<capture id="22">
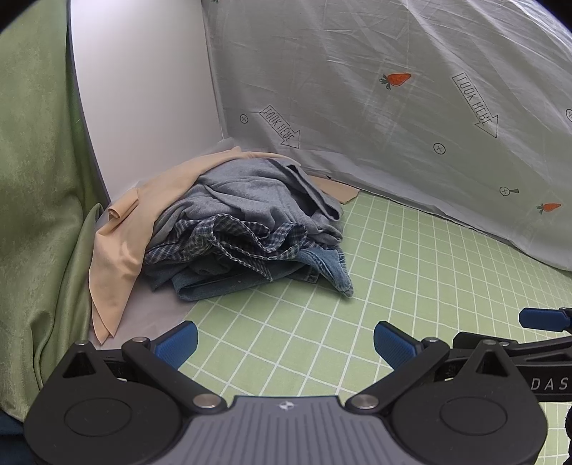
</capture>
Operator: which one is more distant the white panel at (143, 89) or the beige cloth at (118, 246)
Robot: white panel
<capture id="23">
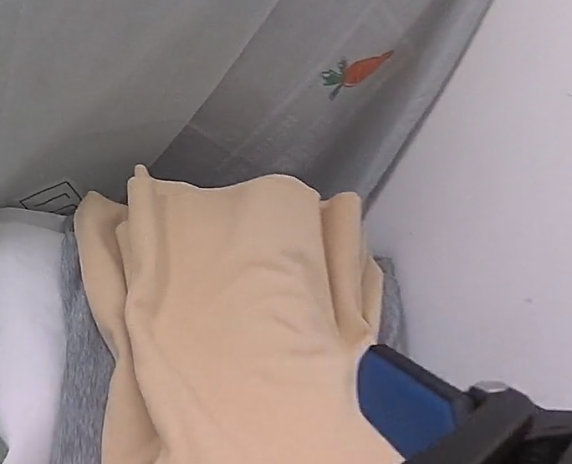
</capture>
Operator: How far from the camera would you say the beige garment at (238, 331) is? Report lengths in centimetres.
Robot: 31.5
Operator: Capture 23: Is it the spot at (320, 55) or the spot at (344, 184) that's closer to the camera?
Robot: spot at (320, 55)
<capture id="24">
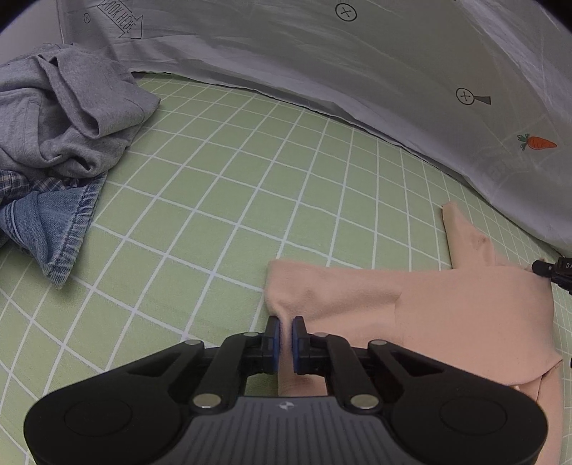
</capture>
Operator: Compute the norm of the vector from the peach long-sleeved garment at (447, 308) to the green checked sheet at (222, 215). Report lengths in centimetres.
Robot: 20.7
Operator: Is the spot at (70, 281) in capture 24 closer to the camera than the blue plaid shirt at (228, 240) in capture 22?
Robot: Yep
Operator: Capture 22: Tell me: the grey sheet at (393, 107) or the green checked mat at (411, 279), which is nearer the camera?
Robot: green checked mat
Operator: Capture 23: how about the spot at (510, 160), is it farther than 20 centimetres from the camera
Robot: Yep
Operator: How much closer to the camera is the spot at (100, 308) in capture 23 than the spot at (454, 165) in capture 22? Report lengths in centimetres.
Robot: 18.6
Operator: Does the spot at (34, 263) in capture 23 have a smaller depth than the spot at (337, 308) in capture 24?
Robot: Nope
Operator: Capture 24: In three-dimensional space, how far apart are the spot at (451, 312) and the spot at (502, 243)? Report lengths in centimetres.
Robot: 21.3
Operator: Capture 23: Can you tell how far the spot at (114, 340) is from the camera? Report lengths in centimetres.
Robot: 28.9
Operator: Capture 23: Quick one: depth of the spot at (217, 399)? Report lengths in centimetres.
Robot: 27.3
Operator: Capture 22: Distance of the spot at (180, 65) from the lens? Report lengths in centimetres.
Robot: 48.3
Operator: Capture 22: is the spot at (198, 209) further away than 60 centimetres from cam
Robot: Nope
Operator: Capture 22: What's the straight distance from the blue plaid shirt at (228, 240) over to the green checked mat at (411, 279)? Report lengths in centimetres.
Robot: 29.1
